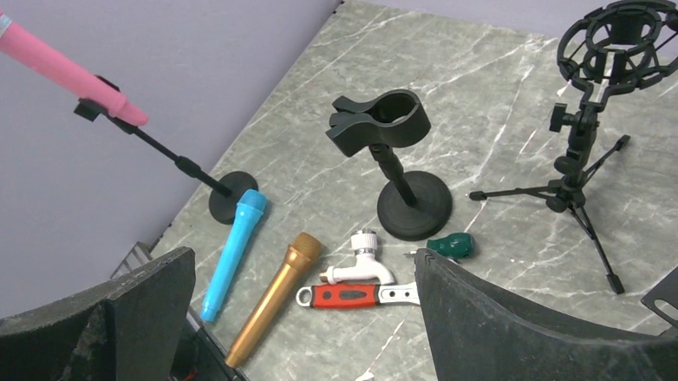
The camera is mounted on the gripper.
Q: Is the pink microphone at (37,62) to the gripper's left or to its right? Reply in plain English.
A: Left.
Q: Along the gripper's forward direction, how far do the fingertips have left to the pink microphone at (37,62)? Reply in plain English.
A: Estimated 308 mm.
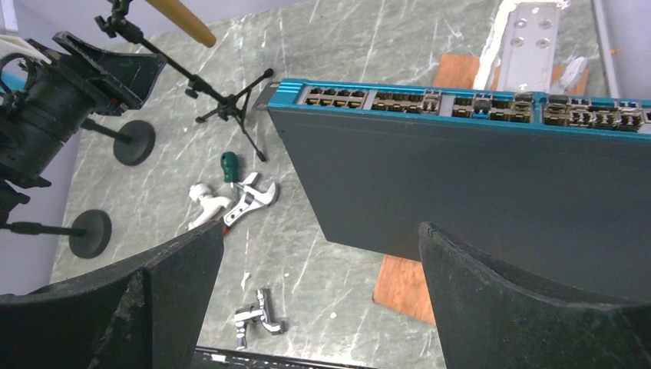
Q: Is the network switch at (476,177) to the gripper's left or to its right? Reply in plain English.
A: Right.
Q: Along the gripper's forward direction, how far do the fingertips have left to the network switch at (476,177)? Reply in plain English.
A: Estimated 120 mm.
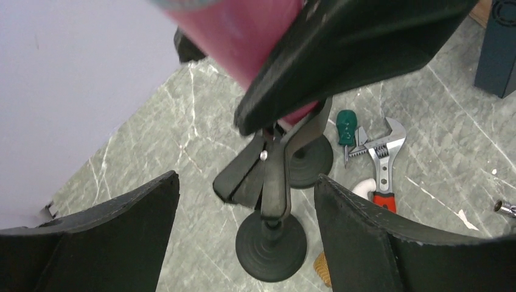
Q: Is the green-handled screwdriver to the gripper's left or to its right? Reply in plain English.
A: Right.
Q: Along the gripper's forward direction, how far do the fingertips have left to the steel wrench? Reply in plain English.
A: Estimated 176 mm.
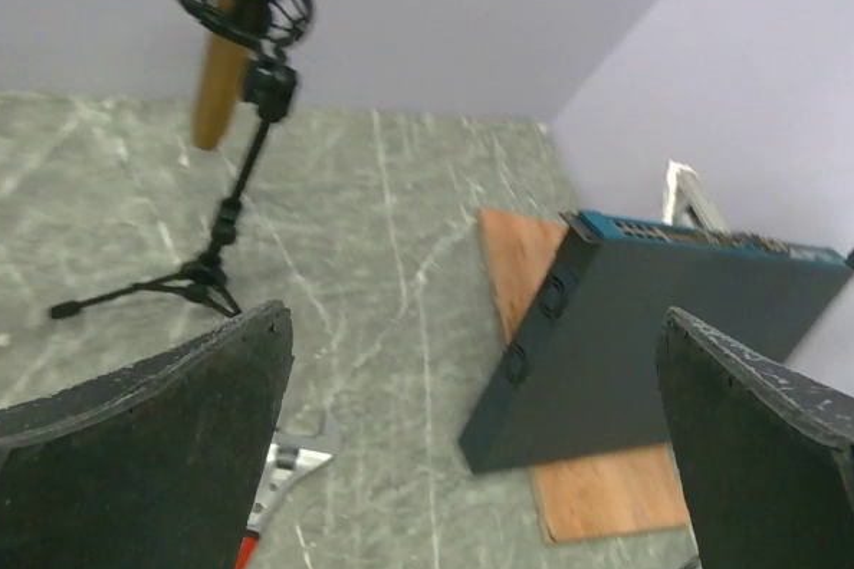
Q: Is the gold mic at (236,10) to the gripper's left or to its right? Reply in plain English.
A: Left.
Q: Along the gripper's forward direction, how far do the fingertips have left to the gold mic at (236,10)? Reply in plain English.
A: Estimated 288 mm.
